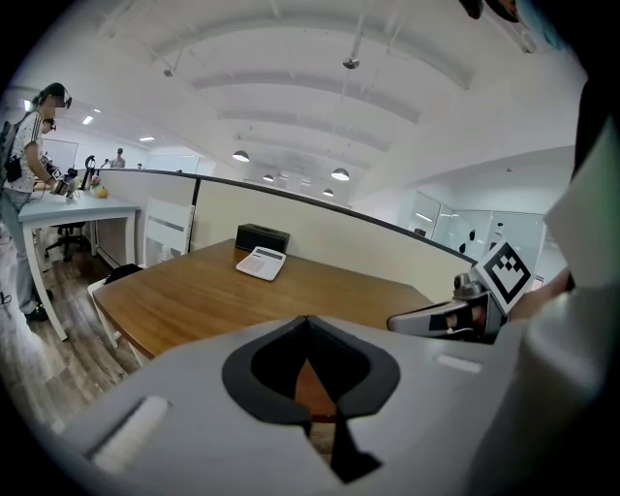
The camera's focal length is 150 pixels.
How far is the point at x=193, y=161 from the point at x=417, y=163 in meters? 6.87
Of the point at x=400, y=208 and the point at x=335, y=195, which lies nearer to the camera? point at x=400, y=208
How far is the point at x=193, y=161 from where the picture was taken in meters? 4.10
